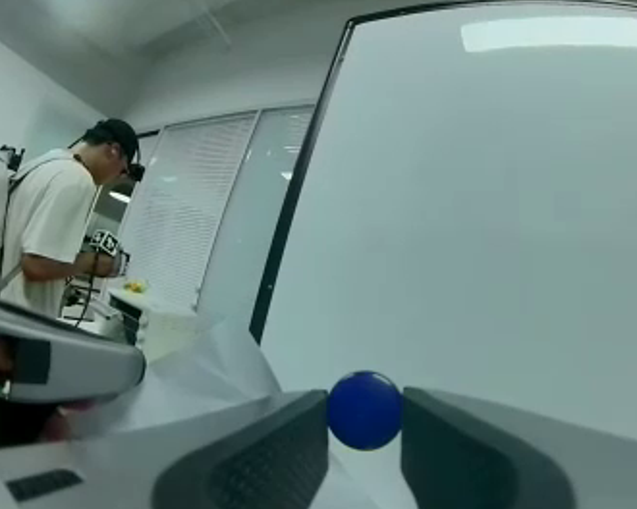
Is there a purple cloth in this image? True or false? false
Does the photo show a blue ball magnet? True or false? true
